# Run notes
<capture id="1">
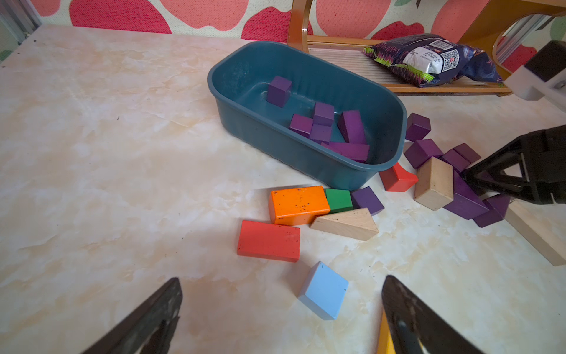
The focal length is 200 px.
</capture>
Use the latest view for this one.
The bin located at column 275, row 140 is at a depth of twenty-three centimetres.
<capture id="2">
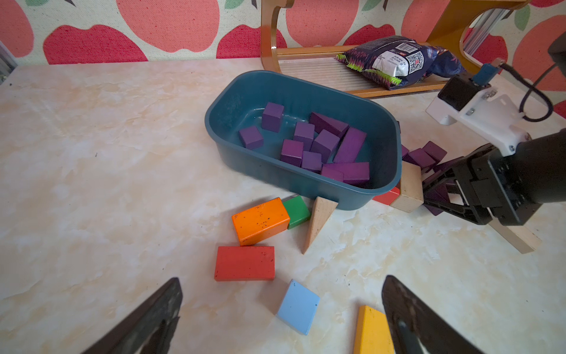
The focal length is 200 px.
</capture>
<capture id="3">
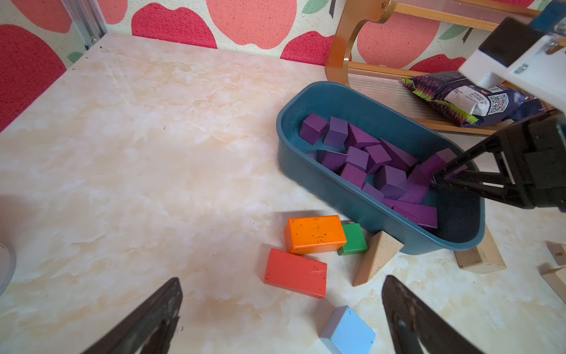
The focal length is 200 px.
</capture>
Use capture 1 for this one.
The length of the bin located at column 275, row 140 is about twenty-four centimetres.
